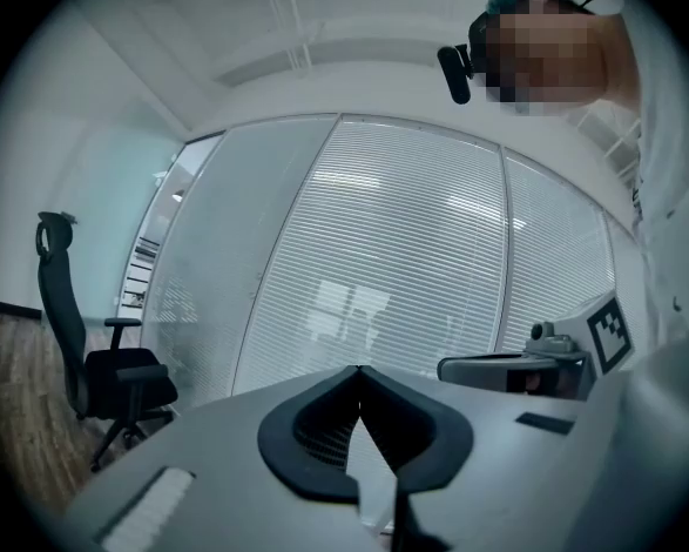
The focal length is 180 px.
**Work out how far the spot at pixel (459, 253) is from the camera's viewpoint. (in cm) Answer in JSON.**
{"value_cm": 69}

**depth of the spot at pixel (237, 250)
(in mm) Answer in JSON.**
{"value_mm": 893}

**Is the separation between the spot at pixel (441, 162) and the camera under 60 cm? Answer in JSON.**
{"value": false}

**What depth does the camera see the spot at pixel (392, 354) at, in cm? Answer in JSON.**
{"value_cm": 65}

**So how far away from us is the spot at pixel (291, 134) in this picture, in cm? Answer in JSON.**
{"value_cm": 105}

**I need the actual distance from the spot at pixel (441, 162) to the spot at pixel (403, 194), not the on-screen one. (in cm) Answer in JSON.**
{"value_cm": 34}

